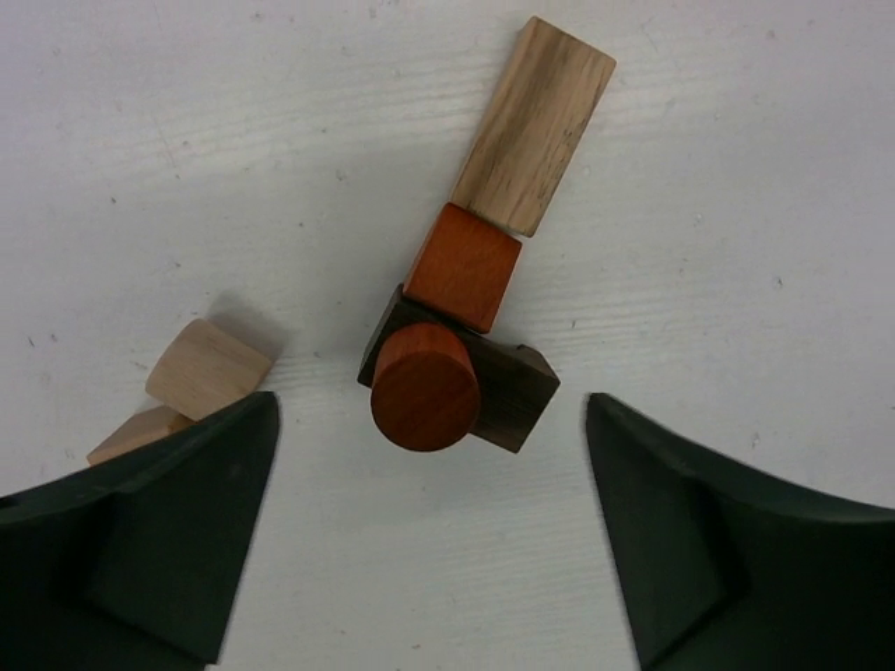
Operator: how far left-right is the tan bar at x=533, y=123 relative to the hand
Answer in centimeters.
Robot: Should be 3.3 centimeters right.
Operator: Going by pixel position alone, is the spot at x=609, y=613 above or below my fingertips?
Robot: In the 2D image, the spot at x=609, y=613 is below the fingertips.
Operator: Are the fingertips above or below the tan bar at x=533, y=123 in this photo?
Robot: The fingertips appear below the tan bar at x=533, y=123 in the photo.
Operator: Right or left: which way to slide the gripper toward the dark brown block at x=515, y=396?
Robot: Pretty sure it's right.
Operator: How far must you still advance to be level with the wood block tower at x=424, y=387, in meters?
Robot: 0.009 meters forward.
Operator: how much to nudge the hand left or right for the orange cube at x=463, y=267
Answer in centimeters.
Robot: 1.1 centimeters right, more or less.
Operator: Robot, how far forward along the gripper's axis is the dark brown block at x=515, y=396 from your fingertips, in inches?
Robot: 1.0 inches.
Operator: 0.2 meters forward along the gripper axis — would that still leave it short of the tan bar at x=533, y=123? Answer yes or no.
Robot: no
